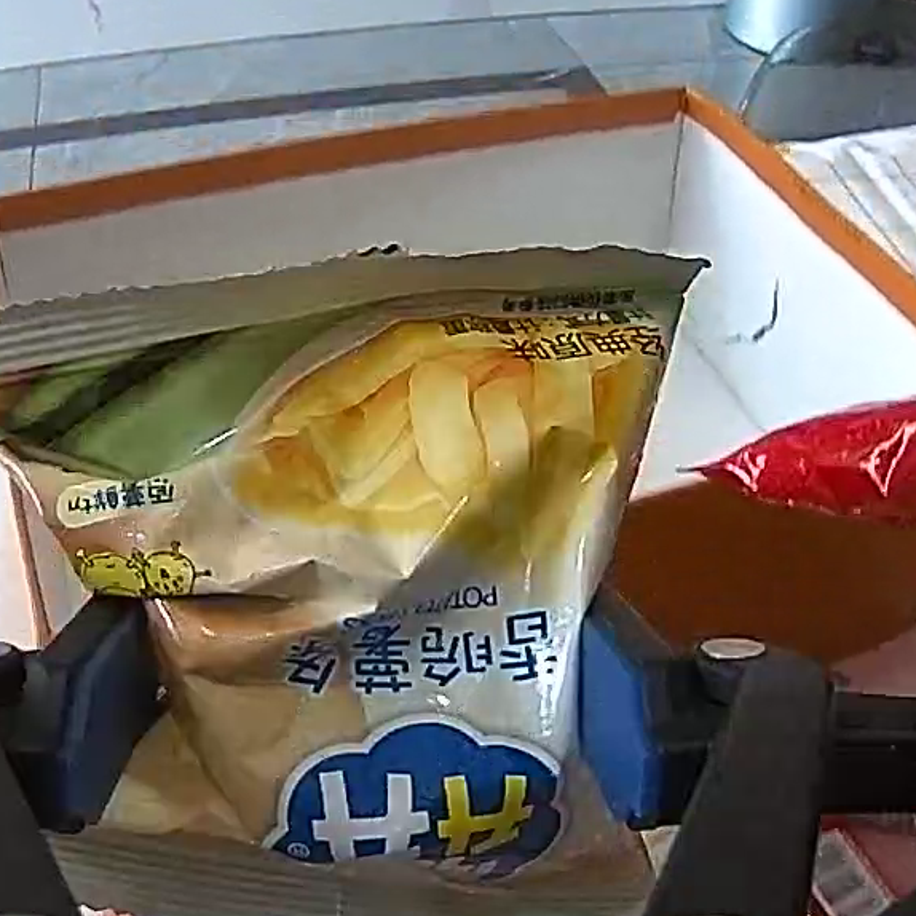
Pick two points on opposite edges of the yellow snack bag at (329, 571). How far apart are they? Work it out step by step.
True size ~ 6.2 cm
Opposite edges: (323, 265), (336, 863)
Apparent size = sqrt((336 - 323)**2 + (863 - 265)**2) = 598 px
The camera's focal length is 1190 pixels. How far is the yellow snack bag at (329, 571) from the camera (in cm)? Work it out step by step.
Depth = focal length * true size / apparent size = 1190 * 6.2 / 598 = 12.3 cm
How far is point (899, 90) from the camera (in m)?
1.641
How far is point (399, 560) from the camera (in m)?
0.112
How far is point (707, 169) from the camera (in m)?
0.470
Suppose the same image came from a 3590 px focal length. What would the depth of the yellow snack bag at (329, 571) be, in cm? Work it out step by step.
Depth = focal length * true size / apparent size = 3590 * 6.2 / 598 = 37.2 cm
